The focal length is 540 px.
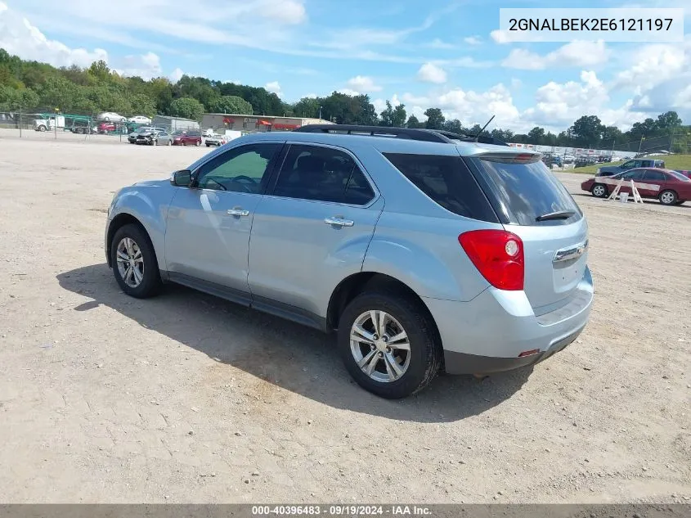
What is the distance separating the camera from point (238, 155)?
195 inches

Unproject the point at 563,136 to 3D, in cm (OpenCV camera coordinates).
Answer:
(3144, -1773, 7800)

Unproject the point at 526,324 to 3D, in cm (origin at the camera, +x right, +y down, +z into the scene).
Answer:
(116, 42, 346)

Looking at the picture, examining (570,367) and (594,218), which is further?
(594,218)

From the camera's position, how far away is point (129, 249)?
561 centimetres

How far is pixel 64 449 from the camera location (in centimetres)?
309

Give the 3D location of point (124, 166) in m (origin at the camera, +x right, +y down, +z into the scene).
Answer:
(-8.51, -3.56, 20.80)

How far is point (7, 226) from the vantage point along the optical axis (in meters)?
8.49

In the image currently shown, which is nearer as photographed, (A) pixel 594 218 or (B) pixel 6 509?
(B) pixel 6 509

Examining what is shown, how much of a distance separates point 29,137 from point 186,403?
139 ft

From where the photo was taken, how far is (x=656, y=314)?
620cm

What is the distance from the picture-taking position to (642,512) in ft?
9.46

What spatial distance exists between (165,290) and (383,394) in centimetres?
305

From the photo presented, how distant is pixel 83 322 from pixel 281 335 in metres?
1.80

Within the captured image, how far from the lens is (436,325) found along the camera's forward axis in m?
3.63

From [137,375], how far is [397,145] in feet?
8.45

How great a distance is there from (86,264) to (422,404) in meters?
4.89

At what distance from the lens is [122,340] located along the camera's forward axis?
457cm

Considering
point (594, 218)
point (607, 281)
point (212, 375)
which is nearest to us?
point (212, 375)

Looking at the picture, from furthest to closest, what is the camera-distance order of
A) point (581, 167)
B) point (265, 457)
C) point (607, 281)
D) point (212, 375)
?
point (581, 167) → point (607, 281) → point (212, 375) → point (265, 457)

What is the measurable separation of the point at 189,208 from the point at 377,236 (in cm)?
214

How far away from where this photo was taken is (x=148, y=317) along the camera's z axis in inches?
203

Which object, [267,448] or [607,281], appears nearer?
[267,448]
